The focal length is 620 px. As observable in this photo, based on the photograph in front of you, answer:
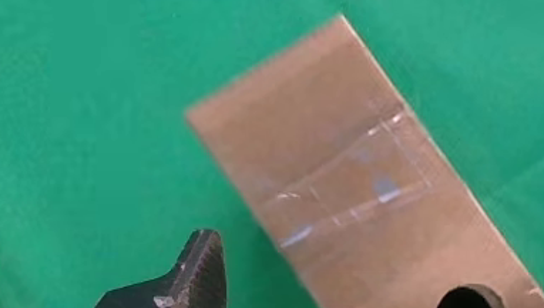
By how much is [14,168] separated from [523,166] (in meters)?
0.324

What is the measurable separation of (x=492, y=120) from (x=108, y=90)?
0.249m

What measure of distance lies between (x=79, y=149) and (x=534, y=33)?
309 mm

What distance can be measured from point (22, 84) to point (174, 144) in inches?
3.85

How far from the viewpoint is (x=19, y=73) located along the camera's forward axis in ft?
1.371

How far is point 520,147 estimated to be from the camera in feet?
1.328

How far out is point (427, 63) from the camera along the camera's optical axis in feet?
1.356

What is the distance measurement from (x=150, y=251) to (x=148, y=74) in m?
0.111

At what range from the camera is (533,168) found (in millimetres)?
403

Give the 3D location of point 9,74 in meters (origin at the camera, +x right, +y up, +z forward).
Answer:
(-0.157, 0.047, 0.418)

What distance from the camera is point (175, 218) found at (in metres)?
0.402

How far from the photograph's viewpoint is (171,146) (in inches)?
16.09

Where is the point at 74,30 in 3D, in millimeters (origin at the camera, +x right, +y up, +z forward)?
(-119, 75, 421)

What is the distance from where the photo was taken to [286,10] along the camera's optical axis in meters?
0.420

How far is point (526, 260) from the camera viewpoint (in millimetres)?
394

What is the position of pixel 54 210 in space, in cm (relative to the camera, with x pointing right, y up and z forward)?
(-13.0, -3.6, 40.4)

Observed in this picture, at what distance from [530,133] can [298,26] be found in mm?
172

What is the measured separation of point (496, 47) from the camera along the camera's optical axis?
16.30 inches
